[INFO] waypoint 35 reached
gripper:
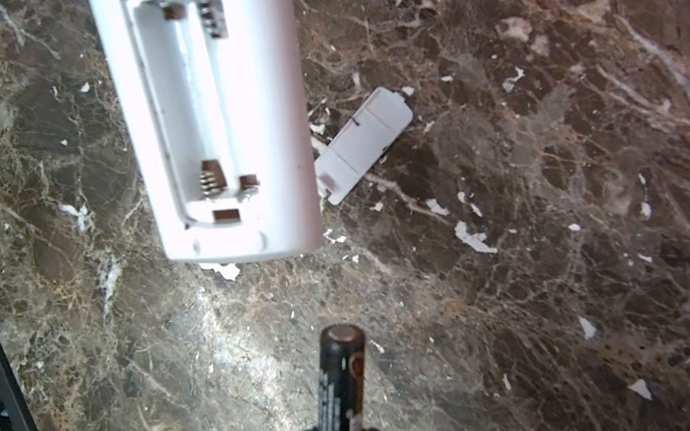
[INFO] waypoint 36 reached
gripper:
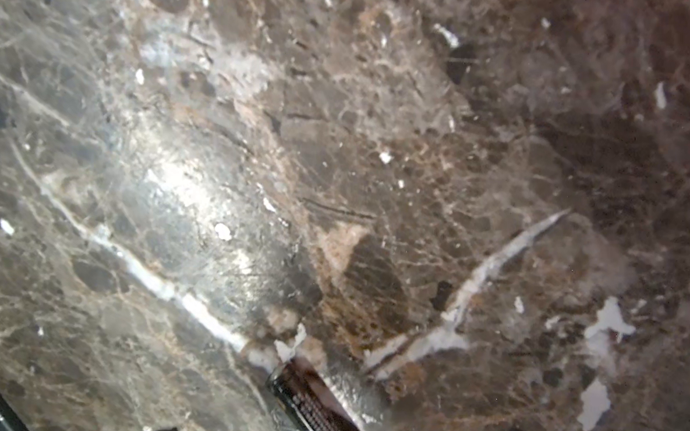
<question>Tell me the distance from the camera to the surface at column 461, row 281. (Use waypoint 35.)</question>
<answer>184 mm from the camera.</answer>
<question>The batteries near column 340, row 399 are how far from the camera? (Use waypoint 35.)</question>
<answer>The batteries near column 340, row 399 sit about 81 mm away.</answer>
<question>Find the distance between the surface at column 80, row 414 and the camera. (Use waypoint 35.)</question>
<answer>I'd say 213 mm.</answer>
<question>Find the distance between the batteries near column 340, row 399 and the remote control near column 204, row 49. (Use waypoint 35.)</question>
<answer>It's about 86 mm.</answer>
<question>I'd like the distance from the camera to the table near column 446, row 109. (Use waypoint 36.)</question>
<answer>About 110 mm.</answer>
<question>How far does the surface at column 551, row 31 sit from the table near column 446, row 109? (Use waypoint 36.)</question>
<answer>32 mm or so.</answer>
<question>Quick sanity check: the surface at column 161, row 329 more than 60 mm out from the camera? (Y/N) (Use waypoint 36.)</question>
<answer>Y</answer>
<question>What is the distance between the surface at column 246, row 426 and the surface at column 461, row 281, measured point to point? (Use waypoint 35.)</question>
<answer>Straight line: 125 mm.</answer>
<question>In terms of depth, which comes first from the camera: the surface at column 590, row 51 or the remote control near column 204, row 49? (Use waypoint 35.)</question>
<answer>Going with the remote control near column 204, row 49.</answer>
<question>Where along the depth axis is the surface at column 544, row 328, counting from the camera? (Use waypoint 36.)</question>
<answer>Roughly 115 mm.</answer>
